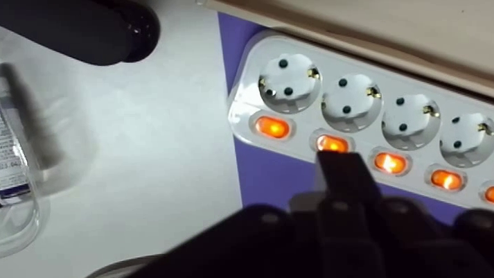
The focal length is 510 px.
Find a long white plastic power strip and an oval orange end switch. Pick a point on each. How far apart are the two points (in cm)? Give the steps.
Long white plastic power strip: pixel (431, 154), depth ≈ 33.6 cm
Oval orange end switch: pixel (271, 127), depth ≈ 32.8 cm
Gap across the image ≈ 10.8 cm
Depth gap = 33.6 − 32.8 = 0.8 cm
Total distance = √(gap across the image² + depth gap²) = √(10.8² + 0.8²) = 10.8 cm
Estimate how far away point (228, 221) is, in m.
0.119
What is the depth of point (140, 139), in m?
0.367
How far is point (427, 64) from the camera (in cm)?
34.3
